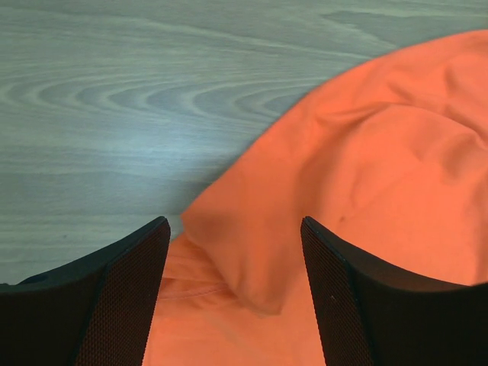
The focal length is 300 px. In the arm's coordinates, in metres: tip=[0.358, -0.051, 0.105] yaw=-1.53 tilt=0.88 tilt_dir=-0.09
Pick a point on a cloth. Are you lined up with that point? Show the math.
Cloth: at (378, 155)
Where the gripper would land if lowered straight down: (222, 205)
Error right in the picture ≈ 0.134 m
Error up in the picture ≈ 0.040 m
Picture right, in the arm's axes = (cos(yaw), sin(yaw)) = (cos(-1.53), sin(-1.53)) = (0.041, -0.999)
Picture up, in the arm's axes = (-sin(yaw), cos(yaw)) = (0.999, 0.041)
Move = error right · picture right + error up · picture up = 0.134 · (0.041, -0.999) + 0.040 · (0.999, 0.041) = (0.045, -0.132) m
New position = tip + move = (0.358, -0.051) + (0.045, -0.132) = (0.403, -0.183) m
Length of the move = √(0.045² + (-0.132)²) = 0.139 m
Lined up (within 0.02 m)? 0.139 ≥ 0.02, so no
